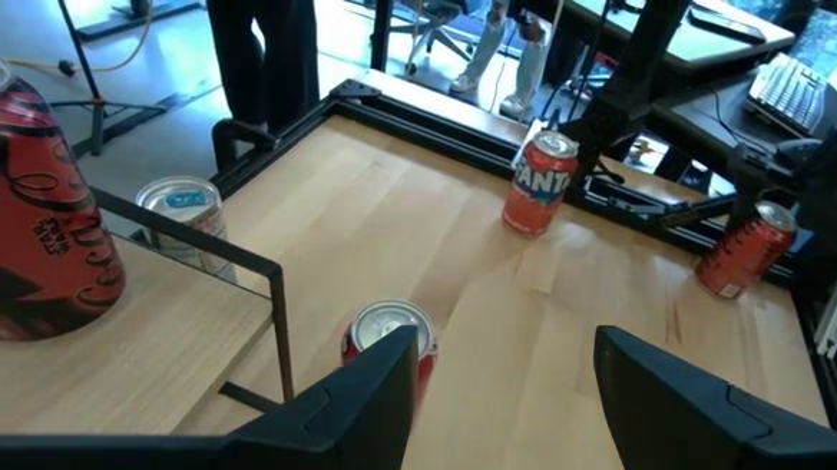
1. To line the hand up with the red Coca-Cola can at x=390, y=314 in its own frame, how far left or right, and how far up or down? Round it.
left 2 inches; down 3 inches
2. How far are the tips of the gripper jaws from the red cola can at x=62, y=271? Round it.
about 8 inches
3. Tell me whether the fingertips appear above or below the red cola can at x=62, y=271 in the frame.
below
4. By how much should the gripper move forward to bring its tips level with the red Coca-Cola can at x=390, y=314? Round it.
about 7 inches
